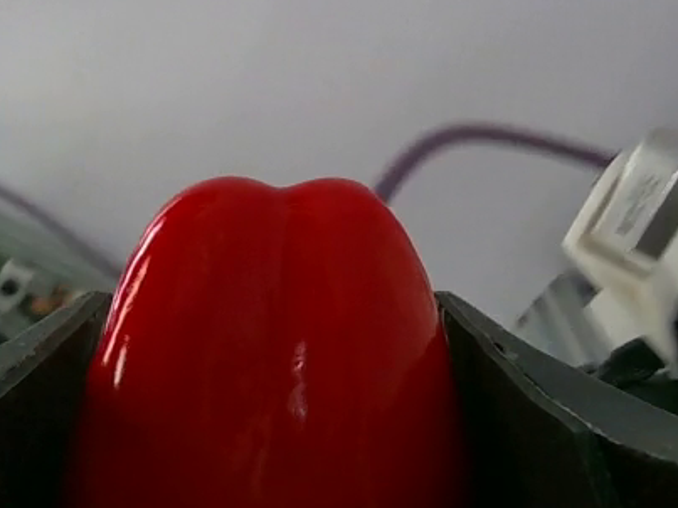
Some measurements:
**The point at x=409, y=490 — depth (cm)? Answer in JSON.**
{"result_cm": 10.1}

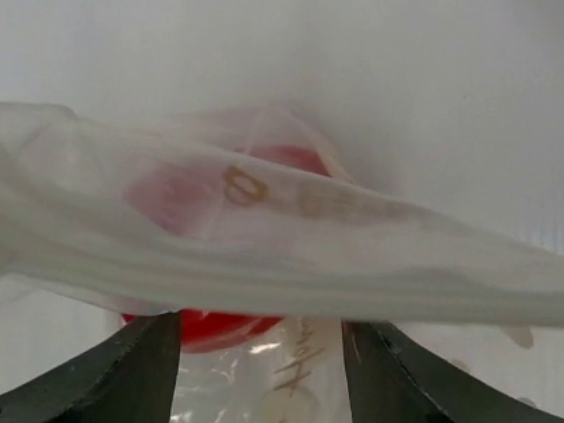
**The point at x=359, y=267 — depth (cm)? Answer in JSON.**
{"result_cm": 23.6}

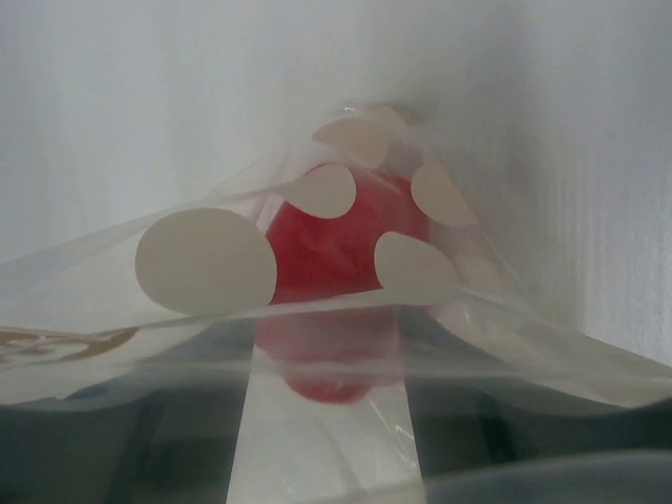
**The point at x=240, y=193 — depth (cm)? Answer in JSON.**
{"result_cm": 24.0}

